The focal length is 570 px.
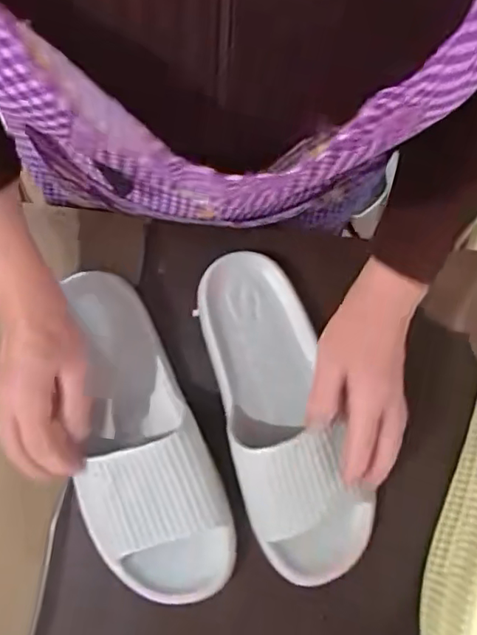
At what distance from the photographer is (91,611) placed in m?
0.471

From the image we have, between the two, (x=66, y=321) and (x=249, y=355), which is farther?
(x=249, y=355)

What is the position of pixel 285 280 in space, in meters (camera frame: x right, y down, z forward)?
(0.041, -0.032, 0.487)

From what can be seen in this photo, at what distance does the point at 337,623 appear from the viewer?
47.4 cm

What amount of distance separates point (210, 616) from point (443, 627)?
185 mm

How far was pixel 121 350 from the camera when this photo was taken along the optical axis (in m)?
0.494

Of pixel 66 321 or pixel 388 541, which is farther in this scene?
pixel 388 541

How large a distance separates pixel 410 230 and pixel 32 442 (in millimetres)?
309

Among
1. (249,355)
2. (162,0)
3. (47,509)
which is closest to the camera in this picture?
(162,0)

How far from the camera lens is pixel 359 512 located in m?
0.469

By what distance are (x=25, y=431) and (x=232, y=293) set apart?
0.196m

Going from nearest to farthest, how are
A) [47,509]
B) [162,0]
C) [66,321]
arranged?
[162,0] < [66,321] < [47,509]

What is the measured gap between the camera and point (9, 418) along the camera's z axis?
0.397m

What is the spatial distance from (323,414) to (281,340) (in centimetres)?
8.5

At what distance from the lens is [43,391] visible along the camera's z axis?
0.398 m

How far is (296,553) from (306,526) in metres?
0.024

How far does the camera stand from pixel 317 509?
444mm

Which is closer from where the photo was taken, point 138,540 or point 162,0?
point 162,0

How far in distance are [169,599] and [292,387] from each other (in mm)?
190

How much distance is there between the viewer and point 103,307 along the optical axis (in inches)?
19.55

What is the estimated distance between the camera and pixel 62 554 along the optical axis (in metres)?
0.474

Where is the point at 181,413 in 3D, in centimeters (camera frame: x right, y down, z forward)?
(-4.6, 7.8, 46.3)

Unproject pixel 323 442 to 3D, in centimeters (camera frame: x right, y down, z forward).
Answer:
(6.4, 9.5, 43.2)
